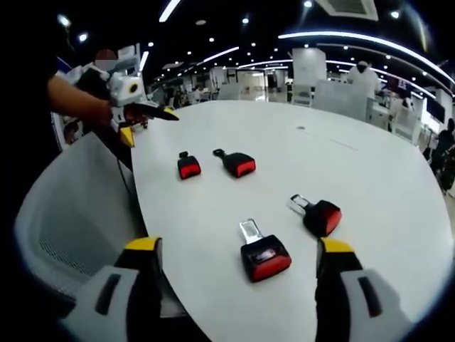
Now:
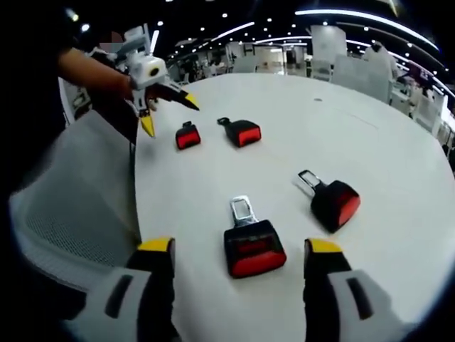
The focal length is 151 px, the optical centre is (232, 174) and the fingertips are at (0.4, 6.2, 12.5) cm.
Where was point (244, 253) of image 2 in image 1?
[260, 261]
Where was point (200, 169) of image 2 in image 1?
[205, 198]
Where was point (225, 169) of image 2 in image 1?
[227, 198]
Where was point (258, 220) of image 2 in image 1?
[265, 235]
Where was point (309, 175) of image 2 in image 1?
[299, 198]
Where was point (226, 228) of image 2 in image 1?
[241, 244]
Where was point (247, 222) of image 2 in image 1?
[256, 238]
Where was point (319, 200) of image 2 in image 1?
[309, 217]
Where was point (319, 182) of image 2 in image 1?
[308, 203]
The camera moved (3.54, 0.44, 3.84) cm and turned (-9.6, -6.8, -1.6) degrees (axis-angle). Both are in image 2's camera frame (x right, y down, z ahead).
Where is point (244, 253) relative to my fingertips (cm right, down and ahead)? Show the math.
In image 1: (260, 261)
Lens distortion: too large to triangulate
Estimated depth ≈ 11.1 cm
Right of the camera ≈ 1.0 cm
Down from the camera ≈ 6.4 cm
Offset = (right, down, depth) − fingertips = (1.0, 6.4, 11.1) − (0.4, 6.2, 12.5) = (0.6, 0.2, -1.4) cm
Would closing now pinch that exact spot? yes
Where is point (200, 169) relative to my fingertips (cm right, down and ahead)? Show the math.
In image 1: (205, 198)
Lens distortion: small
Without the rotation = (205, 198) rotated by (9.6, 6.8, 1.6) degrees = (223, 172)
Disparity in x = 223 − 200 = 23 px
Pixels from centre = 223 − 232 = -9 px
Depth = (focal length × move right − pixels from centre × move ahead) ÷ disparity = (151 × 3.54 − (-9) × 3.84) ÷ 23 = (534.54 − (-34.56)) ÷ 23 = 569.1 ÷ 23 = 24.7 cm
Right of the camera = (x − centre x) × depth ÷ focal length = (200 − 232) × 24.7 ÷ 151 = -5.2 cm
Down from the camera = (y − centre y) × depth ÷ focal length = (169 − 174) × 24.7 ÷ 151 = -0.8 cm
Offset = (right, down, depth) − fingertips = (-5.2, -0.8, 24.7) − (0.4, 6.2, 12.5) = (-5.6, -7.0, 12.2) cm
Would closing now pinch that exact spot? no
